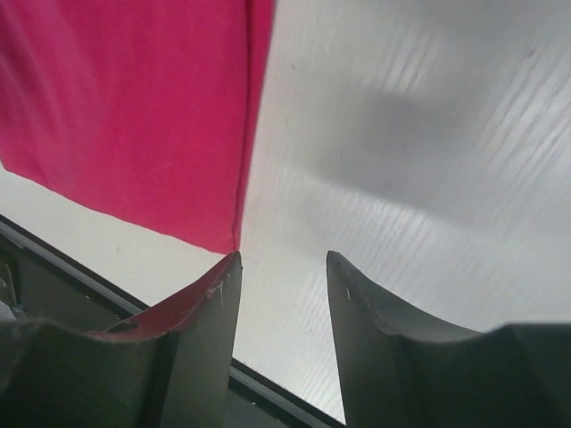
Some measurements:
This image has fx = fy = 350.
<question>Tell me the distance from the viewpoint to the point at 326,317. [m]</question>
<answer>approximately 0.225 meters</answer>
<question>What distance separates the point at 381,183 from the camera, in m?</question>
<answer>approximately 0.176 meters</answer>
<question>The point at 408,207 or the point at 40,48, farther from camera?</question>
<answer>the point at 40,48</answer>
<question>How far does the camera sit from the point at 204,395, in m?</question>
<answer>approximately 0.085 meters</answer>
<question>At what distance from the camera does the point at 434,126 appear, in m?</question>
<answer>approximately 0.156 meters</answer>
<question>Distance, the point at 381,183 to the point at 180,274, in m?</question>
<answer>approximately 0.171 meters</answer>
